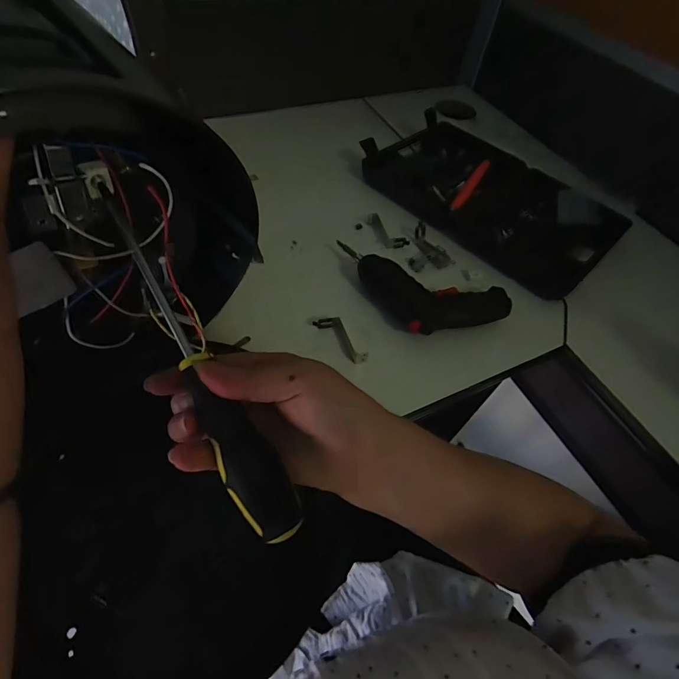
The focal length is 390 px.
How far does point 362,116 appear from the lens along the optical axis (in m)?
0.731

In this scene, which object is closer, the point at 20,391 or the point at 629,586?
the point at 20,391

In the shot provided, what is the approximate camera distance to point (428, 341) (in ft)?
1.419

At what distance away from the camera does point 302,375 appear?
0.686 ft

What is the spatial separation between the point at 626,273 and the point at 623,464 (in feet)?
0.768

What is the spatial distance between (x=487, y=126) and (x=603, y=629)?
0.789 metres

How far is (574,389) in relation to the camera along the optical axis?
1.484 ft

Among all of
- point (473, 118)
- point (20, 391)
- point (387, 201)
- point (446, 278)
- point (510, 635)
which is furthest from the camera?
point (473, 118)

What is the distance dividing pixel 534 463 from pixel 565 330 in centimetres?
24.5

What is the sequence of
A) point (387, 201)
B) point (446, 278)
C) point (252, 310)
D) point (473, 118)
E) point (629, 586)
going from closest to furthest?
1. point (629, 586)
2. point (252, 310)
3. point (446, 278)
4. point (387, 201)
5. point (473, 118)

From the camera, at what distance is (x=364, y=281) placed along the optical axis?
0.449 metres

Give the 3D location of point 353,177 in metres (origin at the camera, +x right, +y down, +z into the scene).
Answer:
(0.022, -0.246, 0.588)

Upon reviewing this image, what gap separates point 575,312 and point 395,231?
246 mm

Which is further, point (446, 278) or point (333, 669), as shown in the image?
point (446, 278)

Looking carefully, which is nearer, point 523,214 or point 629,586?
point 629,586

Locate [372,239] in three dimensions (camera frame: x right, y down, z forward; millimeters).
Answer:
(44, -132, 511)

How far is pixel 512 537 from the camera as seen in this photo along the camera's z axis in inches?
10.31

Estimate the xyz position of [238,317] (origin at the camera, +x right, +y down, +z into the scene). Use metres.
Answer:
(-0.109, -0.024, 0.420)

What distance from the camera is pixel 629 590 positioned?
21.4 cm

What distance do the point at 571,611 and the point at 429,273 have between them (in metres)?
0.363

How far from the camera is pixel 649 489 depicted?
1.339 feet

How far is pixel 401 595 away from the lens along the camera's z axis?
1.399 feet

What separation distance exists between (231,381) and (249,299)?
9.71 inches
